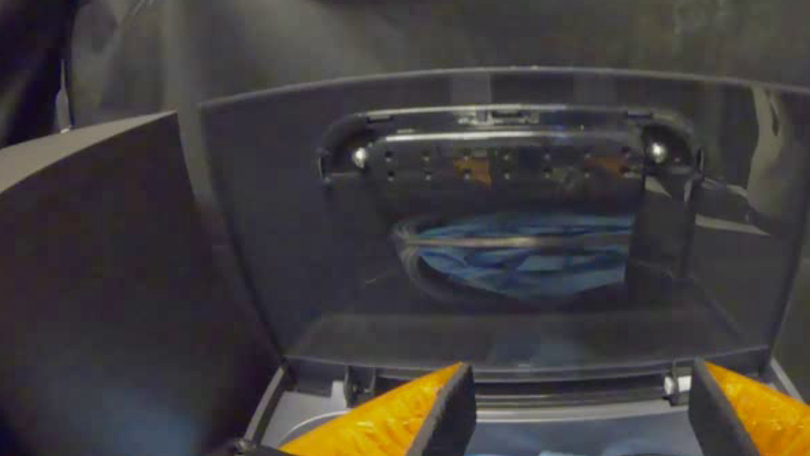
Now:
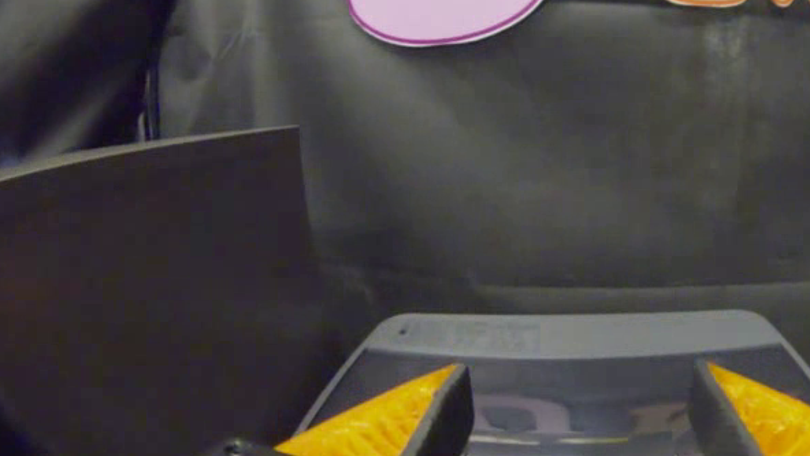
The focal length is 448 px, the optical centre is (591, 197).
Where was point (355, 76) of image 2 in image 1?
[272, 28]
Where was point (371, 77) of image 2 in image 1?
[288, 29]
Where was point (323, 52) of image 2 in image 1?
[239, 4]
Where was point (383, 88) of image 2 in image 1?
[302, 40]
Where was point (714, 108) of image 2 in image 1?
[692, 65]
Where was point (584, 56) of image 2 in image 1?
out of view
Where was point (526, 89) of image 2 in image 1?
[466, 38]
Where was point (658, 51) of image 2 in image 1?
out of view
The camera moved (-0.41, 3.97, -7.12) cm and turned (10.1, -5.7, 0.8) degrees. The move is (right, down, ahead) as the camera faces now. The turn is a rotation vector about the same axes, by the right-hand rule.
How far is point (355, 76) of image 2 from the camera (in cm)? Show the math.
Match in image 1: (272, 28)
Lens distortion: too large to triangulate
Estimated depth ≈ 45.6 cm
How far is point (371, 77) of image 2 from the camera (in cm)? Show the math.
Match in image 1: (288, 29)
Lens distortion: too large to triangulate
Estimated depth ≈ 45.7 cm
